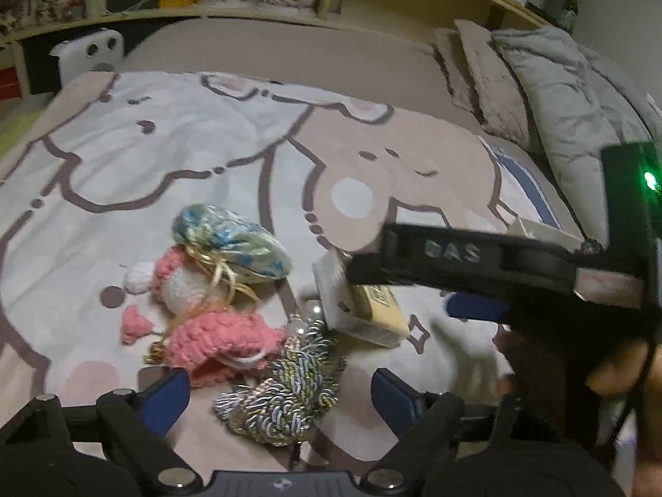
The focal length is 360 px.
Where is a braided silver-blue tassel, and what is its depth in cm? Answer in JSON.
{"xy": [287, 391], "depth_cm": 18.9}
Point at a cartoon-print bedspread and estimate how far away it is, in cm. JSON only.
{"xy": [188, 145], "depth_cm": 36.6}
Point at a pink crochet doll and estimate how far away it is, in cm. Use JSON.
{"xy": [205, 324], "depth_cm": 18.7}
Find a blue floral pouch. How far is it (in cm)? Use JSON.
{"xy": [230, 244], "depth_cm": 20.3}
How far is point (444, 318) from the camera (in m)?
0.28
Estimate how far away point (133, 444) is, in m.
0.07
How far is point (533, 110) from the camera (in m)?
0.54
